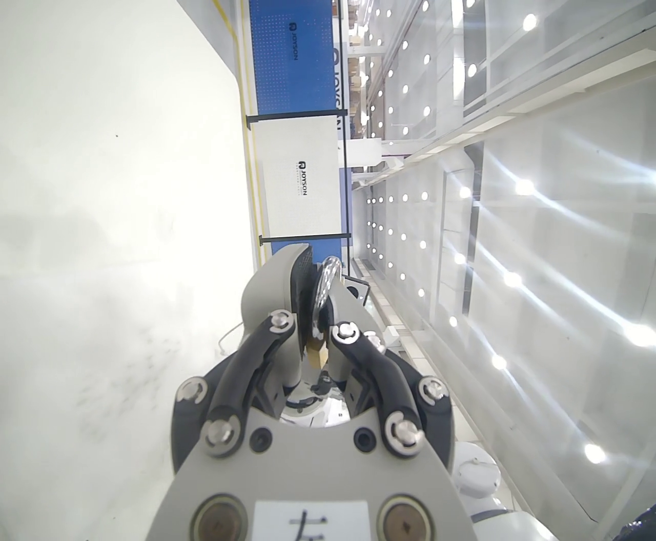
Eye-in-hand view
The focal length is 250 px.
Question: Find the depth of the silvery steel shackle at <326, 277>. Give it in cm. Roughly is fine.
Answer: 12 centimeters

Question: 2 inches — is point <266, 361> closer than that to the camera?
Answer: no

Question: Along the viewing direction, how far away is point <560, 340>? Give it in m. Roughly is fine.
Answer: 2.97 meters

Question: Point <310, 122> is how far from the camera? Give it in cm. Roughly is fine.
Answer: 259 centimeters

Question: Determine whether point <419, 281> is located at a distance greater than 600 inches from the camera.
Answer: no

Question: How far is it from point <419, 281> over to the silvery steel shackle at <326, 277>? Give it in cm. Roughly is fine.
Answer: 643 centimeters

